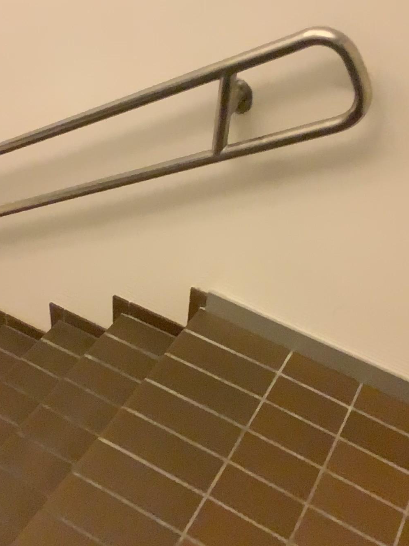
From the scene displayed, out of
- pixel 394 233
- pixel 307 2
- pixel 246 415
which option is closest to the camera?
pixel 307 2

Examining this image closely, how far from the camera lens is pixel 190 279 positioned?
1.89m

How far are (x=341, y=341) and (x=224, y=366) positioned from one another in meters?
0.32

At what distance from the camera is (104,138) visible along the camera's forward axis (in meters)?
1.74

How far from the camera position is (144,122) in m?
1.64

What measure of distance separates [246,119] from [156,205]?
0.41m

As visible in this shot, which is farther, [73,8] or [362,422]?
[362,422]

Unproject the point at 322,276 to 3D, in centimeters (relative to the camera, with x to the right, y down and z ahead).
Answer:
(30, 1, 164)

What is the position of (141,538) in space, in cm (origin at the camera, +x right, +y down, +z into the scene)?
(-14, 57, 140)

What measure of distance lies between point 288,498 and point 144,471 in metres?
0.34

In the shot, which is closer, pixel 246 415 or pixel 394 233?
pixel 394 233

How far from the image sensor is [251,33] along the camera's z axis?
1.35 m

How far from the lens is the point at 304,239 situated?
5.26 feet

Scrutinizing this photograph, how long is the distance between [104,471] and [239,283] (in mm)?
613

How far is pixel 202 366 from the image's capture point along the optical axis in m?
1.78

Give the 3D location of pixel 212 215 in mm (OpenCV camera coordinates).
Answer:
(20, -152, 1712)

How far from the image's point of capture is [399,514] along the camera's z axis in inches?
59.1

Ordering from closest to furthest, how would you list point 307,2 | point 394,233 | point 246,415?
point 307,2 < point 394,233 < point 246,415

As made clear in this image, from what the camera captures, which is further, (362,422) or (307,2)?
(362,422)

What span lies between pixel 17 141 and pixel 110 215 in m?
0.35

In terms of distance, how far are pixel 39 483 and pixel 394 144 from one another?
1.18 m

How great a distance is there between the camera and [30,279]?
7.58 ft

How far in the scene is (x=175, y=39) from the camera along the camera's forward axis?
4.77 ft
